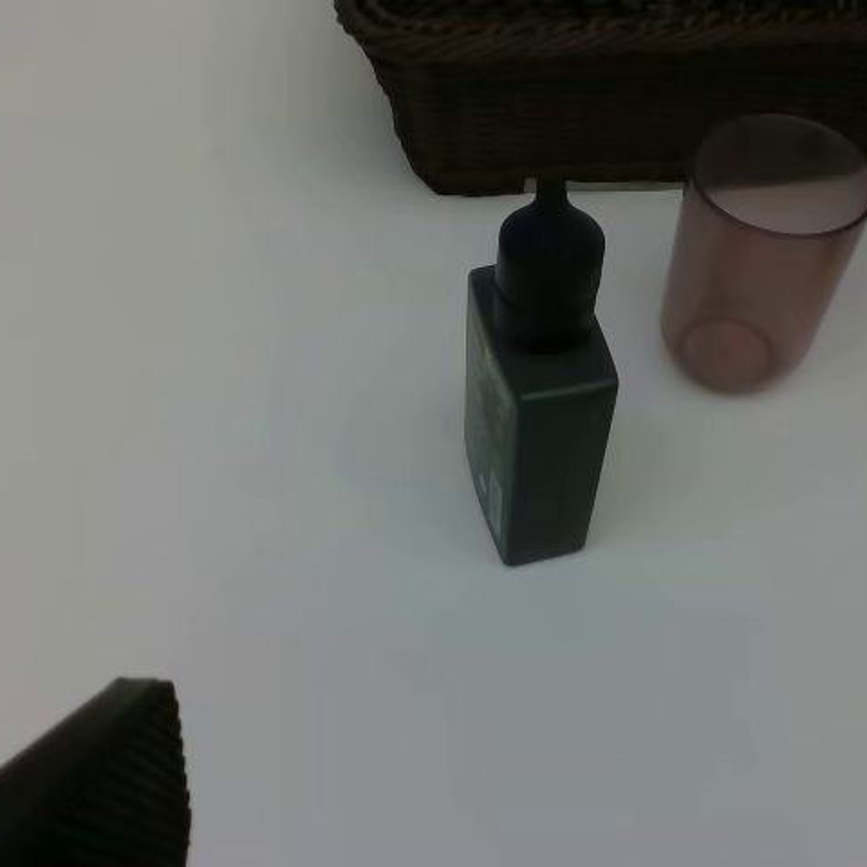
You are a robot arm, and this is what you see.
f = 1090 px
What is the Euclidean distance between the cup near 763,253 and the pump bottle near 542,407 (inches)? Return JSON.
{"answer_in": 4.4}
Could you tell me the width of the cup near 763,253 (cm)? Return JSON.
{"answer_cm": 6.5}
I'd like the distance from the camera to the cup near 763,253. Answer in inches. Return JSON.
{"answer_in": 15.3}
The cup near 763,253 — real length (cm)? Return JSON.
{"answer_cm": 11.2}
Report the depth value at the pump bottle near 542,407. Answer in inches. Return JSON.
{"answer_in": 13.2}
